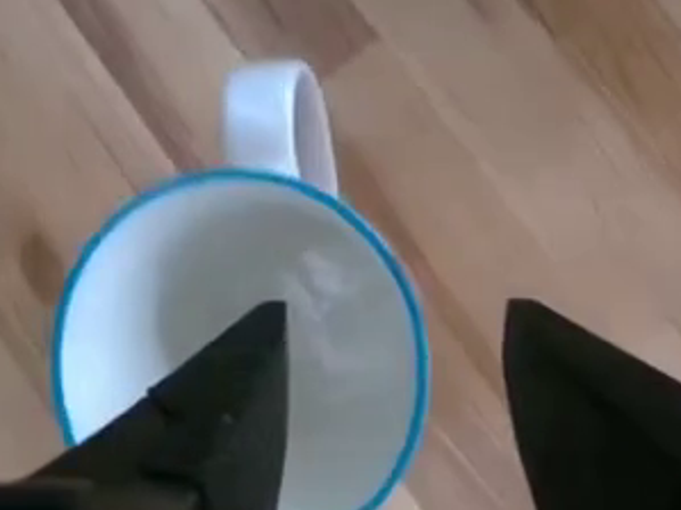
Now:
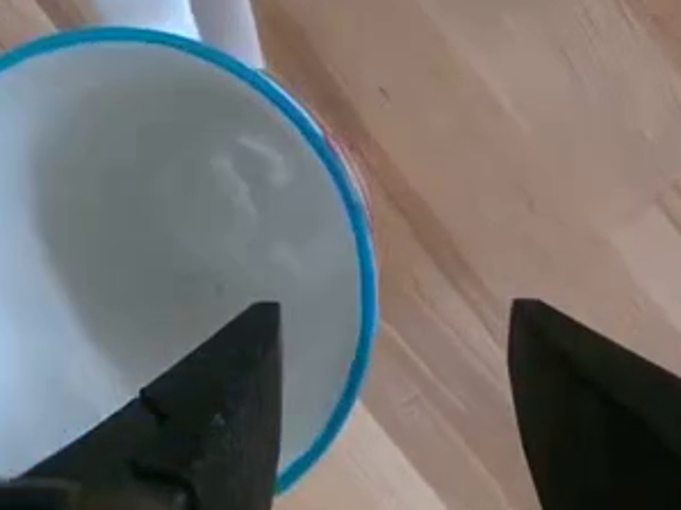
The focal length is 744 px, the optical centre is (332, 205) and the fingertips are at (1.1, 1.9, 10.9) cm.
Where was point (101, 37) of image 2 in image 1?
[233, 177]
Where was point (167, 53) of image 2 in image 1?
[279, 190]
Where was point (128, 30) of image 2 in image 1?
[253, 173]
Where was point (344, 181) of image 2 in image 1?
[409, 293]
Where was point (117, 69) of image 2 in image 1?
[241, 200]
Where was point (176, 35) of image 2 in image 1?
[285, 175]
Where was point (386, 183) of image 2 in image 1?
[440, 304]
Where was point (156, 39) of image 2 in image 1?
[270, 178]
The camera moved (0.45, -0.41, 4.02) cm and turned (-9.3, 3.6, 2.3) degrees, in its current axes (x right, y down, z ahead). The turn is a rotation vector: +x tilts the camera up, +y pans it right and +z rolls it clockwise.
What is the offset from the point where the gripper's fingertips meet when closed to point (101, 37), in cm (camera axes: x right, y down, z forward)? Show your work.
Same point in image 1: (233, 177)
Lens distortion: small
With the camera's turn undone = (233, 177) rotated by (9.3, -3.6, -2.3) degrees = (179, 58)
Disparity in x = 179 - 101 = 78 px
Pixels from centre = 179 - 332 = -153 px
Depth = (focal length · move right - pixels from centre · move ahead) / disparity = (744 · 0.45 - (-153) · 4.02) / 78 = (334.8 - (-615.06)) / 78 = 949.86 / 78 = 12.2 cm
Right of the camera = (x - centre x) · depth / focal length = (101 - 332) · 12.2 / 744 = -3.8 cm
Down from the camera = (y - centre y) · depth / focal length = (37 - 205) · 12.2 / 744 = -2.8 cm
Offset = (right, down, depth) - fingertips = (-3.8, -2.8, 12.2) - (1.1, 1.9, 10.9) = (-4.9, -4.7, 1.3) cm
Would the fingertips close on that exact spot? no
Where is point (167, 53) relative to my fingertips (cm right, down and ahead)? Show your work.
Same point in image 1: (279, 190)
Lens distortion: small
With the camera's turn undone = (279, 190) rotated by (9.3, -3.6, -2.3) degrees = (227, 70)
Disparity in x = 227 - 167 = 60 px
Pixels from centre = 227 - 332 = -105 px
Depth = (focal length · move right - pixels from centre · move ahead) / disparity = (744 · 0.45 - (-105) · 4.02) / 60 = (334.8 - (-422.1)) / 60 = 756.9 / 60 = 12.6 cm
Right of the camera = (x - centre x) · depth / focal length = (167 - 332) · 12.6 / 744 = -2.8 cm
Down from the camera = (y - centre y) · depth / focal length = (53 - 205) · 12.6 / 744 = -2.6 cm
Offset = (right, down, depth) - fingertips = (-2.8, -2.6, 12.6) - (1.1, 1.9, 10.9) = (-3.9, -4.5, 1.7) cm
Would the fingertips close on that exact spot? no
